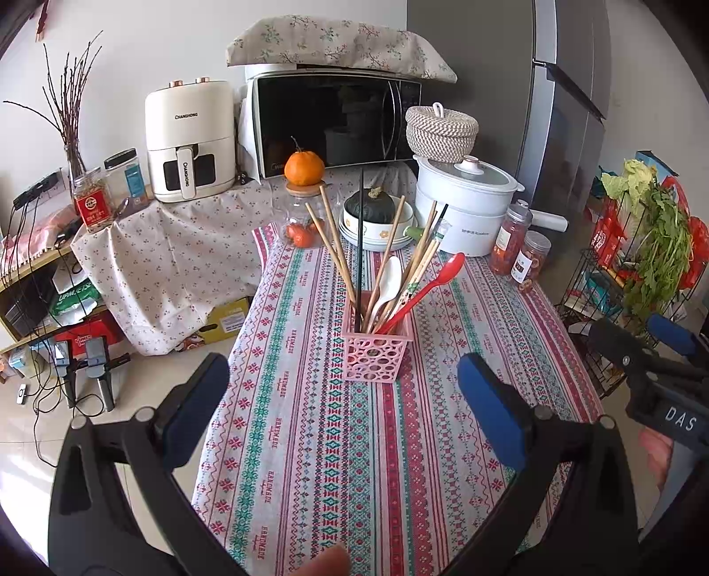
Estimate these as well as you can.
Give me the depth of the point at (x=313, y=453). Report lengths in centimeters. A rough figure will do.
Approx. 26 cm
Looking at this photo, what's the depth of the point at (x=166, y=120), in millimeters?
Approx. 433 mm
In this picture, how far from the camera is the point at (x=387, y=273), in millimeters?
Approx. 318 mm
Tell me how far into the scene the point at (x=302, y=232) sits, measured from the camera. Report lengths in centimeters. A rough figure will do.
Approx. 56 cm
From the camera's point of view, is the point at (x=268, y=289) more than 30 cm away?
Yes
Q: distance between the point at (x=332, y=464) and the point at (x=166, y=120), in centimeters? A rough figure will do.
Approx. 69 cm
